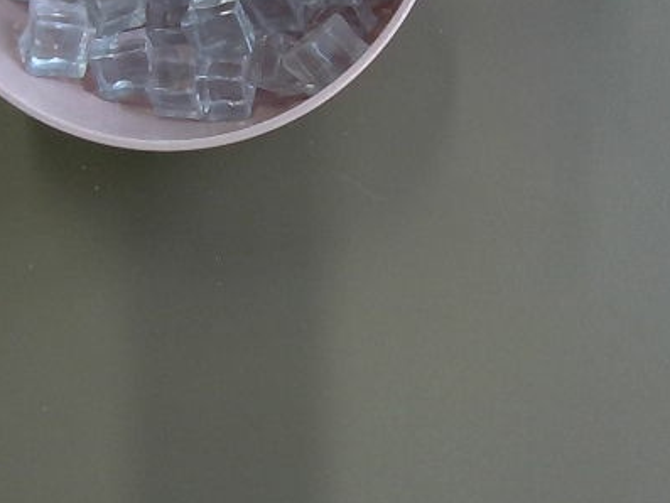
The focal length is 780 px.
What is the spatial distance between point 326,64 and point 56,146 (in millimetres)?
157

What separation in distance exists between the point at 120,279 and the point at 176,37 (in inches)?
4.97

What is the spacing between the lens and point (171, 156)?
379 millimetres

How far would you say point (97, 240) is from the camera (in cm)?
38.6

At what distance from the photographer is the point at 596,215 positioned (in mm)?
358

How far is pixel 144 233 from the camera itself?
1.257ft

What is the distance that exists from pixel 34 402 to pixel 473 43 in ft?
0.895

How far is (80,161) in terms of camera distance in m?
0.385

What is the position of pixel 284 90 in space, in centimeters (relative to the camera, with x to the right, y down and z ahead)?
(-2.1, -6.6, 31.5)

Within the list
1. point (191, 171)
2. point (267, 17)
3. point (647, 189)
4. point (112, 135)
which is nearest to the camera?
point (112, 135)

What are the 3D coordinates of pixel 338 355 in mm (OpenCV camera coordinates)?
(2, 49, 377)

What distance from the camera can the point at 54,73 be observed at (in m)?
0.315

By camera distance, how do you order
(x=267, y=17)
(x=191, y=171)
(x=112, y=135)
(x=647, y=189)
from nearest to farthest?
(x=112, y=135) < (x=267, y=17) < (x=647, y=189) < (x=191, y=171)

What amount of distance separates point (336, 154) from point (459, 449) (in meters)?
0.151

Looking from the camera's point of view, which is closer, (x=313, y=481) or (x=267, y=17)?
(x=267, y=17)

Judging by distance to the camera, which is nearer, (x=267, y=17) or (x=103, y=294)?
(x=267, y=17)

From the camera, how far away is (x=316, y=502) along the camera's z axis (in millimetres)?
382

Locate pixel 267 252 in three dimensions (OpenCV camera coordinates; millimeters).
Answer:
(-32, 0, 377)

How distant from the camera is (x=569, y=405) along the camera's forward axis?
36.6 centimetres

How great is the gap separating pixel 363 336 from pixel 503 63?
14.6 centimetres

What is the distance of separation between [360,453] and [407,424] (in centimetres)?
2.6

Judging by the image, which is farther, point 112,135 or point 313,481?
point 313,481

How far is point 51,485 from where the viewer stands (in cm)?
39.6
